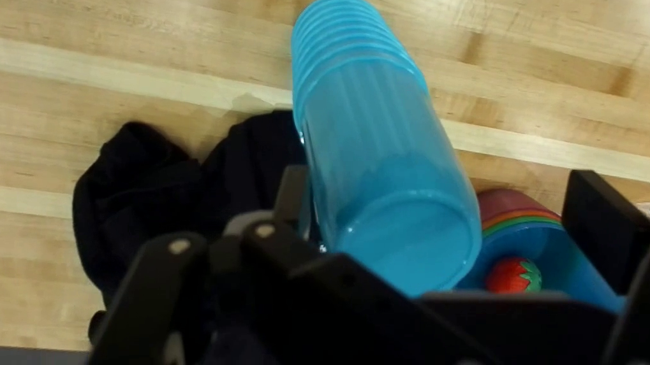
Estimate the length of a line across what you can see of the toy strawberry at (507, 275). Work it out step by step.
Actual size ~ 4.8 cm
Edge pixels: (486, 277), (540, 273)
Size in pixels = sqrt((540 - 486)**2 + (277 - 273)**2) = 54 px
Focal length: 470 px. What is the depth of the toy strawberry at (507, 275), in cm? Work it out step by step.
Depth = focal length * actual size / size in pixels = 470 * 4.8 / 54 = 41.8 cm
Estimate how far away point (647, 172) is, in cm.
45.4
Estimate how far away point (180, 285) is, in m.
0.093
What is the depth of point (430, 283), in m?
0.170
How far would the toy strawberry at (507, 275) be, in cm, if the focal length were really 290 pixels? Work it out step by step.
Depth = focal length * actual size / size in pixels = 290 * 4.8 / 54 = 25.8 cm
